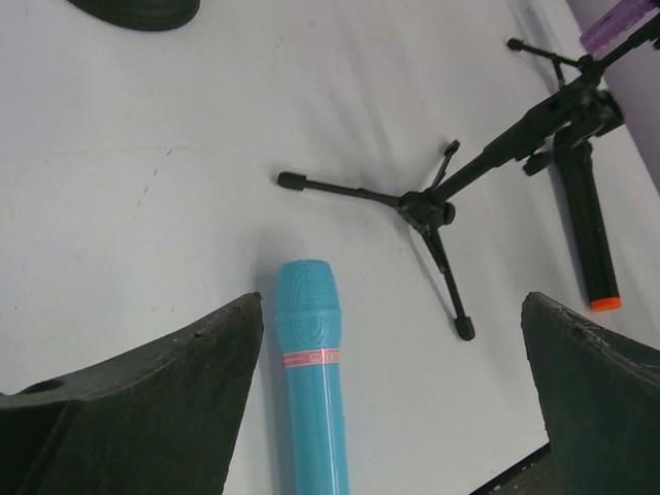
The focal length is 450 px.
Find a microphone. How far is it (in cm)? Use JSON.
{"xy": [309, 311], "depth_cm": 28.7}
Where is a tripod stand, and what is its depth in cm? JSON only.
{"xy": [580, 112], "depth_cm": 26.6}
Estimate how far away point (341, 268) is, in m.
0.36
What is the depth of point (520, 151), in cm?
29.9
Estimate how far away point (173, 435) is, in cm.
9.0
